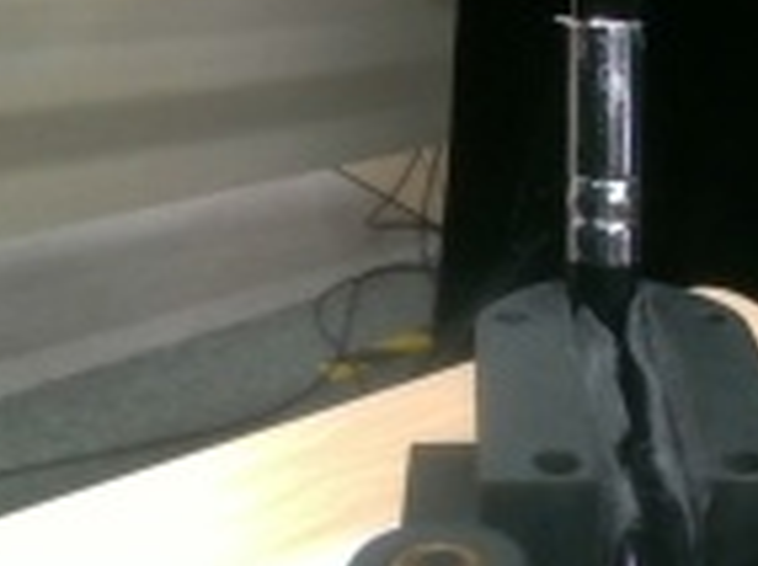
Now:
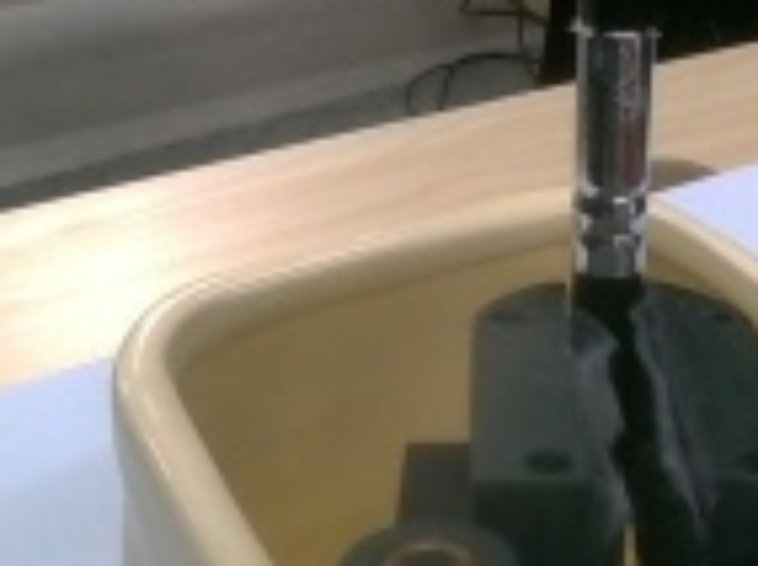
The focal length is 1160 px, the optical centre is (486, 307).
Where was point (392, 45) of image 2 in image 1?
[301, 263]
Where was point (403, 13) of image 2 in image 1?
[311, 233]
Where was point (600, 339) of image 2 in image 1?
on the gripper
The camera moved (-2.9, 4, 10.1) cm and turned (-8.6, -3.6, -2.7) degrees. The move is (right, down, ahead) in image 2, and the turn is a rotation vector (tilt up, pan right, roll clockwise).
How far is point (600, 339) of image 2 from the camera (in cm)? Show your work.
In image 1: it moves with the camera, so can't triangulate
Depth ≈ 10.4 cm
